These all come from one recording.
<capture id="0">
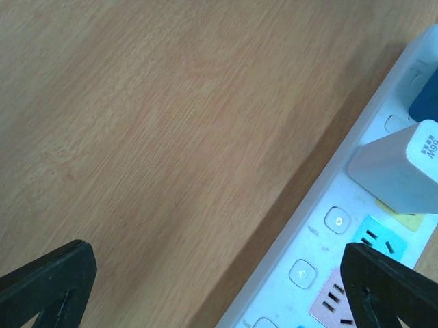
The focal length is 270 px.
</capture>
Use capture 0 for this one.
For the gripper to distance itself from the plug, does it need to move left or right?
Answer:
left
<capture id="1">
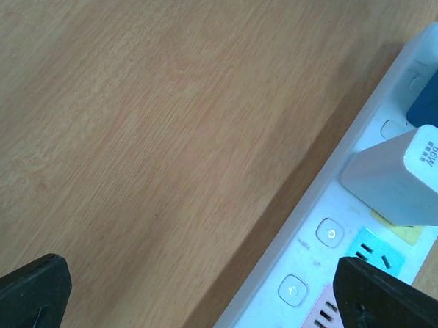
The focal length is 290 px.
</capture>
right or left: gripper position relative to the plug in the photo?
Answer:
left
